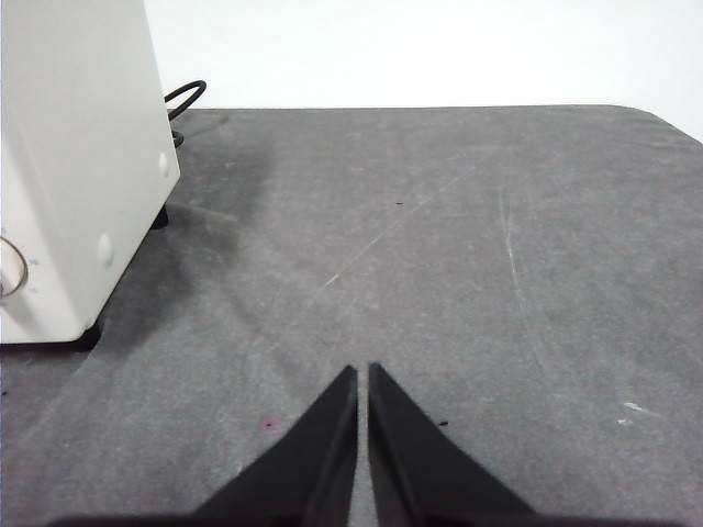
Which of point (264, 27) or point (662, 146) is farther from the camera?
point (264, 27)

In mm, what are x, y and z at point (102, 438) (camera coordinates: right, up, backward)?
(-124, -85, -240)

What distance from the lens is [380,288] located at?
1.112 ft

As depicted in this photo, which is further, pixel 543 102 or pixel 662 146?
pixel 543 102

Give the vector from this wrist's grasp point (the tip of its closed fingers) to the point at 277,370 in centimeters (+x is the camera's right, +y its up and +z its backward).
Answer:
(-4.7, -3.1, -15.4)

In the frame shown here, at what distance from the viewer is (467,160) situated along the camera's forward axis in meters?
0.524

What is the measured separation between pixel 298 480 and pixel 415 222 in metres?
0.352

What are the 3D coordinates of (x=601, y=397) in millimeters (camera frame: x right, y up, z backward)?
(127, -72, -262)

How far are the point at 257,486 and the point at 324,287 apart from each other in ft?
0.881

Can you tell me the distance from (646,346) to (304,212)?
27.0 cm

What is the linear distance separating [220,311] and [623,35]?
1.954 feet

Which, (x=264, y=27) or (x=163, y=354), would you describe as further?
(x=264, y=27)

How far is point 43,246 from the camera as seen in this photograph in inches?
8.83

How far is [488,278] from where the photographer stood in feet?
1.146

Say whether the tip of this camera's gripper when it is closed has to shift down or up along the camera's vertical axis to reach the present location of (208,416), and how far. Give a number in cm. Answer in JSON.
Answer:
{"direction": "down", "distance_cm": 4.9}

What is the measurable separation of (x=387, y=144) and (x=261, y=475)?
0.518 metres

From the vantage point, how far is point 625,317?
315 mm

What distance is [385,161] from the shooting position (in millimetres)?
519

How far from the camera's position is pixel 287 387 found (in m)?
0.267

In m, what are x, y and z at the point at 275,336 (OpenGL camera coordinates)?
(-0.051, -0.045, -0.299)

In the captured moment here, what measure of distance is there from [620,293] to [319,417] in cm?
30.4

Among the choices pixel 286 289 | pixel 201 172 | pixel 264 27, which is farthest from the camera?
pixel 264 27

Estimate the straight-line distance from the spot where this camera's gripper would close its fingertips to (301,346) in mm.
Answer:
174

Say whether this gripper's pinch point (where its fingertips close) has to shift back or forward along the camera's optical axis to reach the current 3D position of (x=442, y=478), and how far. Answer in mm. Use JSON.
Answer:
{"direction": "back", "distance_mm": 50}

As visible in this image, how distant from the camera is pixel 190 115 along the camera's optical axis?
24.92 inches

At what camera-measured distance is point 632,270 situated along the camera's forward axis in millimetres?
358

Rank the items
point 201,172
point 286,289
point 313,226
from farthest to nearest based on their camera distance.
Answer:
point 201,172 → point 313,226 → point 286,289
